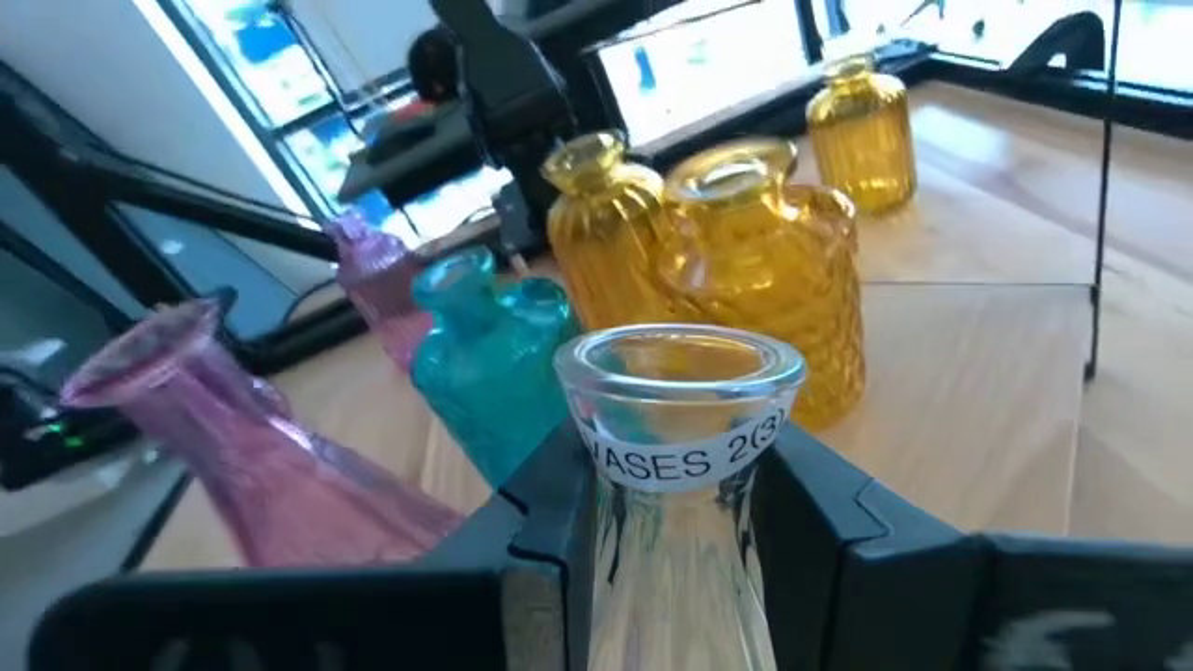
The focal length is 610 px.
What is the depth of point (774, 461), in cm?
8.3
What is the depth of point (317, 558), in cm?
15.7
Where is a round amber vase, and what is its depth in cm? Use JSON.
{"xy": [755, 258], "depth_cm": 19.1}
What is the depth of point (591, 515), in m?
0.08
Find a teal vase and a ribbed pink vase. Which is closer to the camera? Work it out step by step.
Teal vase: at (481, 373), depth ≈ 19.2 cm
Ribbed pink vase: at (379, 269), depth ≈ 45.7 cm
Comparison: 19.2 < 45.7
Answer: teal vase
